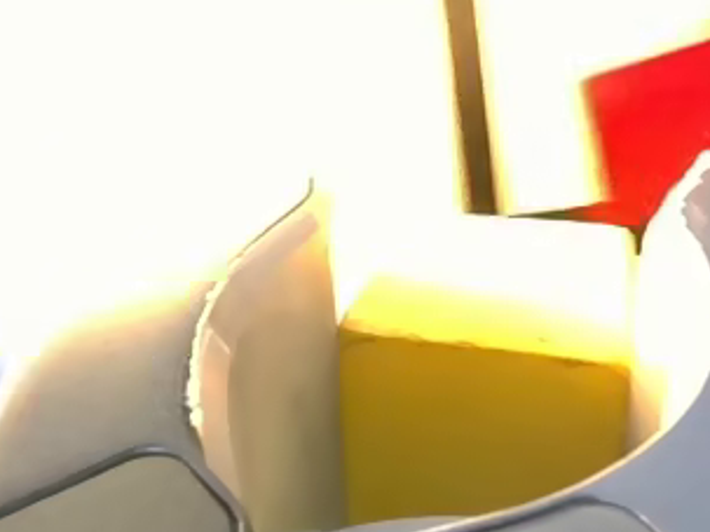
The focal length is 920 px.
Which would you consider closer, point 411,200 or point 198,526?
point 198,526

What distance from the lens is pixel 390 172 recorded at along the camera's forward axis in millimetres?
266

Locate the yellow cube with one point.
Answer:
[481,423]

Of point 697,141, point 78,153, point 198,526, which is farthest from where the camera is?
point 78,153

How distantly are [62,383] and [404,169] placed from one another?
19.2 centimetres

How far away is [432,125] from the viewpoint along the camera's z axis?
25.8 centimetres

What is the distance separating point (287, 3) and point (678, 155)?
0.380ft

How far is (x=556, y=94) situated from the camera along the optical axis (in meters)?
0.250

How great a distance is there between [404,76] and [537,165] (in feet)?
0.150

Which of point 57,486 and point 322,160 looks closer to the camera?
point 57,486

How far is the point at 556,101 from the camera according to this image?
251mm

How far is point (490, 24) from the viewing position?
0.243 metres

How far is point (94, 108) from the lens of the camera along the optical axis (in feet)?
0.873

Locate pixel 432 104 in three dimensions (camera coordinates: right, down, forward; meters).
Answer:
(0.021, -0.045, 0.255)

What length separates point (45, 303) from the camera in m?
0.301

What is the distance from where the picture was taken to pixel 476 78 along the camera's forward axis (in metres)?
0.250

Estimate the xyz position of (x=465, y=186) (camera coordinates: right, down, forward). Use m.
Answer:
(0.032, -0.023, 0.266)

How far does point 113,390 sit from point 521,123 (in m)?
0.195
